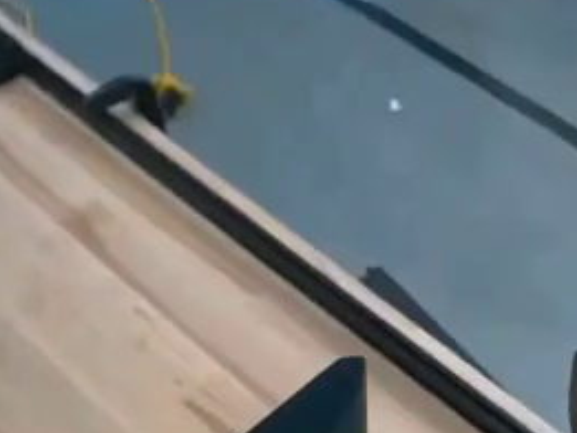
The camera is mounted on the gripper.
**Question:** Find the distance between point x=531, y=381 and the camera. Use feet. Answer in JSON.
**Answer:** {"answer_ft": 5.1}

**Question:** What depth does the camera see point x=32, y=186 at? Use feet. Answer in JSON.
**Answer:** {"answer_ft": 2.4}

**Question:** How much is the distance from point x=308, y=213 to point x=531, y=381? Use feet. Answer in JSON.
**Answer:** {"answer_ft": 2.3}

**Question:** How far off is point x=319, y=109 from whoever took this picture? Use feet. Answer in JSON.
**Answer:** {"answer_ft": 7.0}

